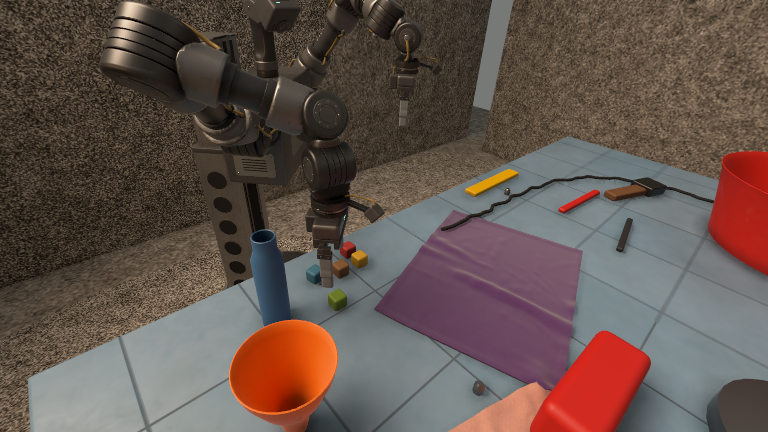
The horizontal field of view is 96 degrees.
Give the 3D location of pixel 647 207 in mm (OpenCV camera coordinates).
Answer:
(951, -31, 1251)

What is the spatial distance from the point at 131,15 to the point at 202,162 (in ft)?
2.291

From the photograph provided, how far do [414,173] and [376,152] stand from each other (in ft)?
1.265

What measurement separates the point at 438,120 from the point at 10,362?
330.0cm

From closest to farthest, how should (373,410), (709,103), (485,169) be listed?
(373,410)
(709,103)
(485,169)

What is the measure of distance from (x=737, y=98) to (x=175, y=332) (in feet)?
10.144

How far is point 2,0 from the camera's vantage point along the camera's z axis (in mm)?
1345

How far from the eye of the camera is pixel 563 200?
1.264 meters

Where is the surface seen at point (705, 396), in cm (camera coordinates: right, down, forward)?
(59.9, 33.6, 64.5)

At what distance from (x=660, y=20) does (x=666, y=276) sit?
2.215m

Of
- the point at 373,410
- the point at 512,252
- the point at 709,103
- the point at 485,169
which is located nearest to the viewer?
the point at 373,410

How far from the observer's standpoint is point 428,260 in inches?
36.75

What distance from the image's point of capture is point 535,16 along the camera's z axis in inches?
110.34

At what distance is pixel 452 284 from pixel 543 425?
1.224ft

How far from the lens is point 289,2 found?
2.902 ft

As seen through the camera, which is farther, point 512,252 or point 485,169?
point 485,169

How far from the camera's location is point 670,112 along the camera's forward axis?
237.2 cm

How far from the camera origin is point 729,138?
2198mm

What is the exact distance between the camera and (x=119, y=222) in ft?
6.397

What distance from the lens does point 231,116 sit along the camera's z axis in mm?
687

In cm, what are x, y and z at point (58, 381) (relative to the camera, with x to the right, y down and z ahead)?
(-57.3, 29.1, 61.0)

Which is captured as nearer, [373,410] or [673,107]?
[373,410]

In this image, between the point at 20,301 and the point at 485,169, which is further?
the point at 485,169
